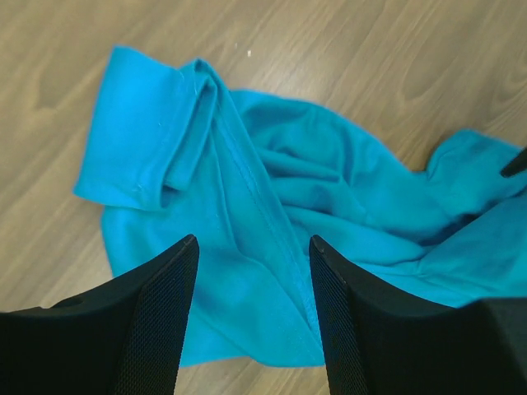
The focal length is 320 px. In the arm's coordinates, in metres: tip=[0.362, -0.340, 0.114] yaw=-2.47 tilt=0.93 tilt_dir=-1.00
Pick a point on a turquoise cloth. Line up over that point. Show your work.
Turquoise cloth: pixel (251, 172)
Spot straight below the gripper: (244, 234)
Error right in the image ≈ 0.004 m
Error up in the image ≈ 0.040 m
Image right, in the arm's axes = (cos(yaw), sin(yaw)) = (cos(-2.47), sin(-2.47)) = (-0.783, -0.622)
Image up, in the arm's axes = (-sin(yaw), cos(yaw)) = (0.622, -0.783)
Move = error right * image right + error up * image up = 0.004 * (-0.783, -0.622) + 0.040 * (0.622, -0.783) = (0.022, -0.034) m
New position = tip + move = (0.362, -0.340) + (0.022, -0.034) = (0.384, -0.374) m
Distance to move = sqrt(0.022^2 + (-0.034)^2) = 0.040 m
Lined up to begin with (within 0.02 m)? 0.040 >= 0.02, so no
